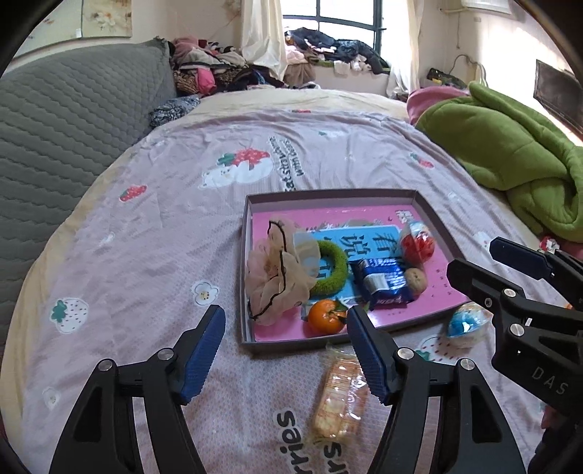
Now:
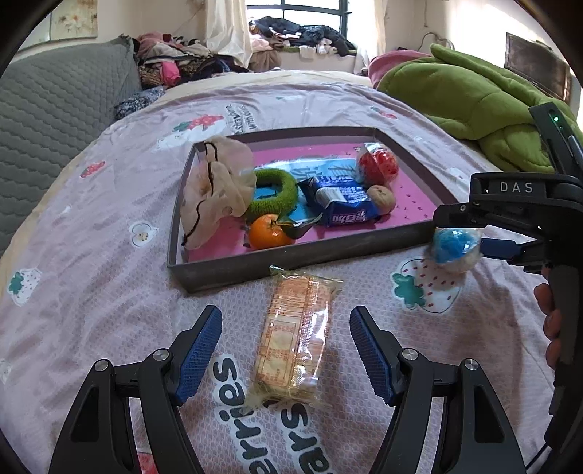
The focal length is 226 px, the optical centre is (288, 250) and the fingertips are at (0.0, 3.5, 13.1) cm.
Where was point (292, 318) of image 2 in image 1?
[343, 391]
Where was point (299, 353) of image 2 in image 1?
[346, 415]
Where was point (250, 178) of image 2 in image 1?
[314, 270]
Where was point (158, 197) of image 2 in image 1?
[215, 253]
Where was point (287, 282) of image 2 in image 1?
[340, 363]
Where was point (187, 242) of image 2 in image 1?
[257, 319]
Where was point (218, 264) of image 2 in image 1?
[284, 343]
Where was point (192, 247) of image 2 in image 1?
[261, 323]
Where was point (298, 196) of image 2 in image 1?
[348, 273]
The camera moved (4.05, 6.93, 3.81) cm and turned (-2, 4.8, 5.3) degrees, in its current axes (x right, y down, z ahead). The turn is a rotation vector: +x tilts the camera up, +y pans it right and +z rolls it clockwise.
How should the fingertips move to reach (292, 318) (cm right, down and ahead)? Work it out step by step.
Match in image 1: (343, 391)
Lens distortion: too large to triangulate
Depth by eye ≈ 12.9 cm
Right of the camera = (x − centre x) × depth / focal length = (292 − 288) × 12.9 / 226 = 0.2 cm
Down from the camera = (y − centre y) × depth / focal length = (318 − 250) × 12.9 / 226 = 3.9 cm
From the fingertips = (right, down, depth) − fingertips = (0.2, 3.9, 12.9) − (0.0, 3.5, 13.1) = (0.2, 0.4, -0.2) cm
Between the fingers? yes
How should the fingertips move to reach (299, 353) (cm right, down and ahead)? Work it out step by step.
Match in image 1: (346, 415)
Lens distortion: too large to triangulate
Depth by eye ≈ 11.5 cm
Right of the camera ≈ 0.6 cm
Down from the camera ≈ 5.7 cm
From the fingertips = (right, down, depth) − fingertips = (0.6, 5.7, 11.5) − (0.0, 3.5, 13.1) = (0.6, 2.2, -1.6) cm
Between the fingers? maybe
